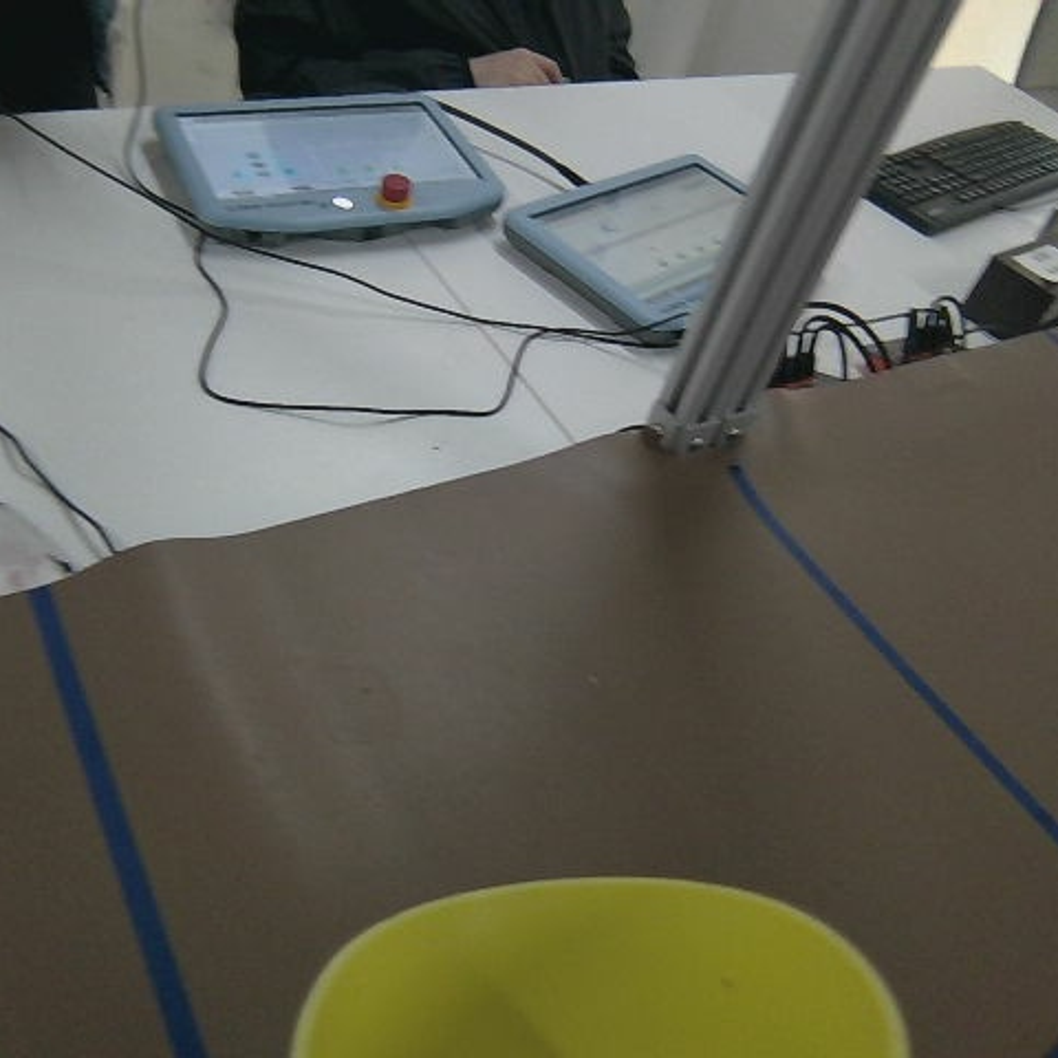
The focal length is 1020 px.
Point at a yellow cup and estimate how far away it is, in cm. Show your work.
Position in the image: (569, 968)
Edges: (327, 967), (869, 967)
Size in pixels = 869 - 327 = 542 px
Physical size ≈ 8.0 cm
Distance = focal length * physical size / size in pixels = 1020 * 8.0 / 542 = 15.1 cm
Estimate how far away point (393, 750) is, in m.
0.47
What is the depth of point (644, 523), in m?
0.61
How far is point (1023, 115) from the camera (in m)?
1.49
